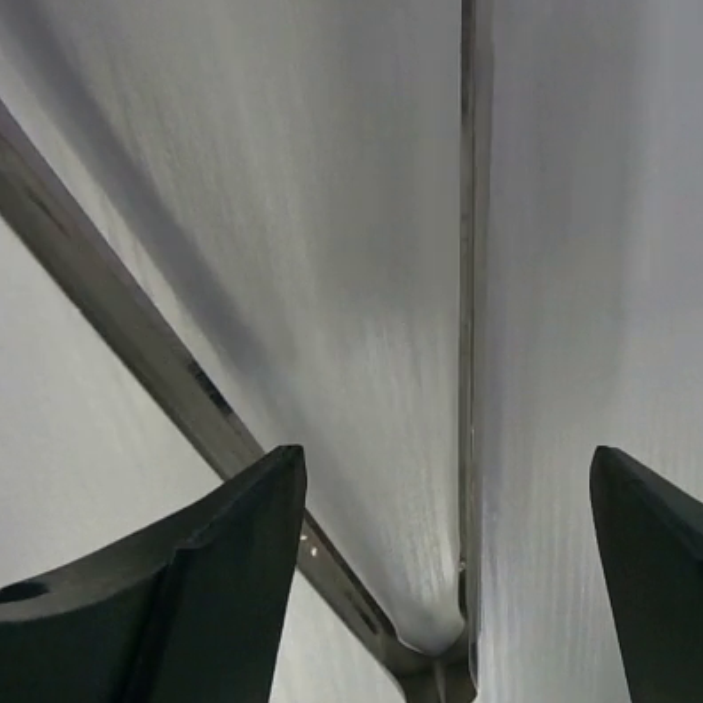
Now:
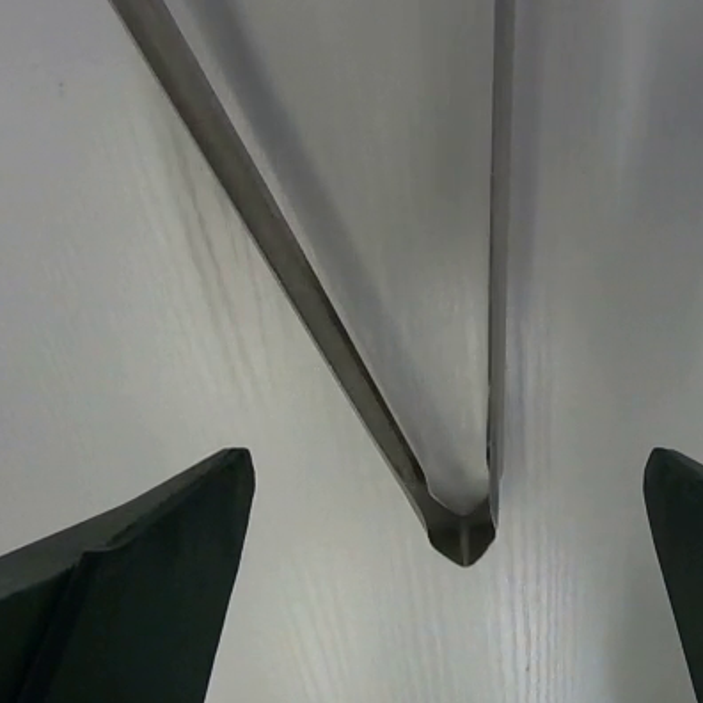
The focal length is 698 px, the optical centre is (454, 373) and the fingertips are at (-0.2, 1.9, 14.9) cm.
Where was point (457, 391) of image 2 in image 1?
[424, 546]
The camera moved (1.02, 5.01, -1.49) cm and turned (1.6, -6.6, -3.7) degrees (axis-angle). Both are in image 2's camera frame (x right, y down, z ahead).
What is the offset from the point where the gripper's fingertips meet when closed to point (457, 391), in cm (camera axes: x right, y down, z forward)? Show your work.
In image 1: (424, 546)
Lens distortion: small
Without the rotation = (424, 546) rotated by (-1.6, 6.6, 3.7) degrees = (493, 567)
Shift in y = 567 - 391 = 176 px
Pixels from centre = 567 - 373 = 194 px
Depth = (focal length * move down - pixels from centre * move ahead) / shift = (698 * 5.01 - 194 * (-1.49)) / 176 = (3496.98 - (-289.06)) / 176 = 3786.04 / 176 = 21.5 cm
Right of the camera = (x - centre x) * depth / focal length = (457 - 454) * 21.5 / 698 = 0.1 cm
Down from the camera = (y - centre y) * depth / focal length = (391 - 373) * 21.5 / 698 = 0.6 cm
Offset = (right, down, depth) - fingertips = (0.1, 0.6, 21.5) - (-0.2, 1.9, 14.9) = (0.3, -1.3, 6.6) cm
Would closing now pinch that exact spot? no
